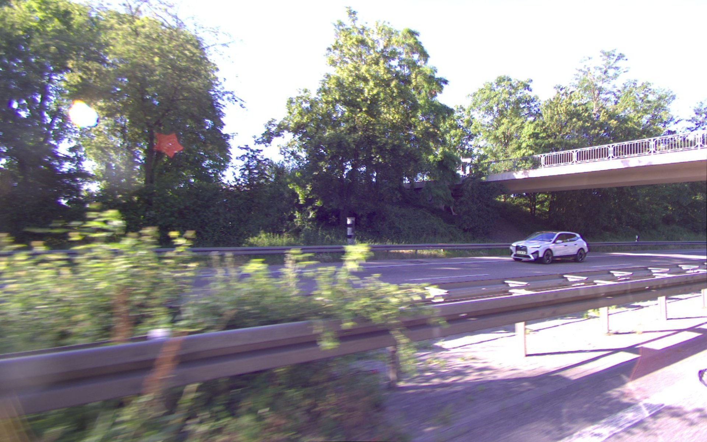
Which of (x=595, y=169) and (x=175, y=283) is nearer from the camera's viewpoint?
(x=175, y=283)

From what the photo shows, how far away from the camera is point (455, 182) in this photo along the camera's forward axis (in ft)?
105

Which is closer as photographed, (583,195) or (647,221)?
(583,195)

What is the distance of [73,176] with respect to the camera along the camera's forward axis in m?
15.6

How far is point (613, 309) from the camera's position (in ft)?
23.6

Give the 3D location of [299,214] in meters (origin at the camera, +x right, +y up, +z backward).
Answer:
(-3.48, 0.53, -22.15)

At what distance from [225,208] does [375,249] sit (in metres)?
8.12

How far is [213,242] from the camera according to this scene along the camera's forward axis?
18335mm

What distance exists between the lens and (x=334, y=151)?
1967cm

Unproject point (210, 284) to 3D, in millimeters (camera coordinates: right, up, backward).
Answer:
(-1694, -685, -4227)

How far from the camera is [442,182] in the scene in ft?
92.6

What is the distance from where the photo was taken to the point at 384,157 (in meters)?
18.6

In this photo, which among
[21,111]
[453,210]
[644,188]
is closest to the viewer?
[21,111]

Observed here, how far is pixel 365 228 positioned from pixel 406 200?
322 inches

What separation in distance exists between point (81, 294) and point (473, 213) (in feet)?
84.7

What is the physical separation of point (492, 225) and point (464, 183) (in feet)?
23.1

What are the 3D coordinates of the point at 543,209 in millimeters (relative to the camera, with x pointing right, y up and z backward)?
(21451, 1621, -41529)

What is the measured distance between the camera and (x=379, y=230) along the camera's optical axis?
24.1 meters

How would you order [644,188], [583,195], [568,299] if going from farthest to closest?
[644,188] > [583,195] > [568,299]

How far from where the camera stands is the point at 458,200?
28081 mm

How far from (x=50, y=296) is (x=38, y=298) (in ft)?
0.68

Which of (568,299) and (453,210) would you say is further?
(453,210)

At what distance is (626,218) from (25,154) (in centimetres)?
5220
